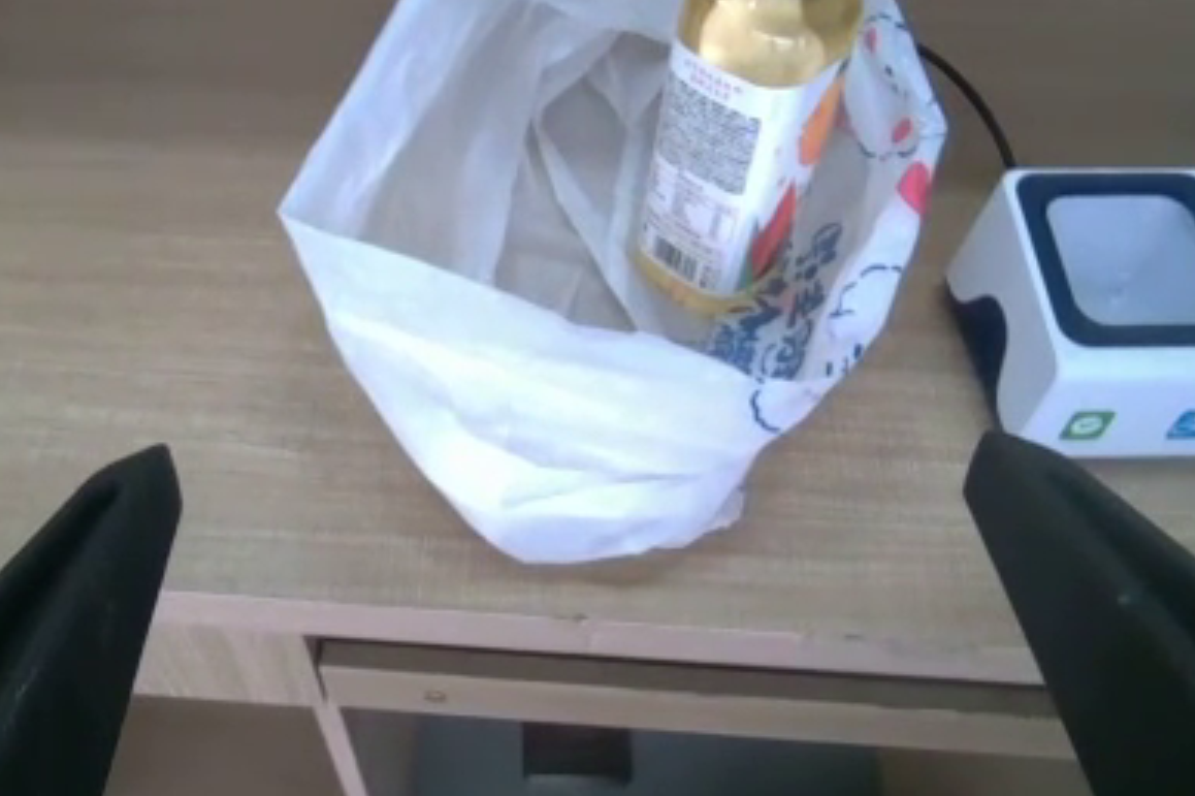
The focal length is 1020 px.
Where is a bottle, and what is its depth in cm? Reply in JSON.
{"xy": [772, 7], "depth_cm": 35.2}
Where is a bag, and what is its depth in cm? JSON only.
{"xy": [586, 407], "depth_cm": 35.1}
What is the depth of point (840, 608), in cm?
38.2
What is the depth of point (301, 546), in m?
0.393
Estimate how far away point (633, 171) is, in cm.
50.3
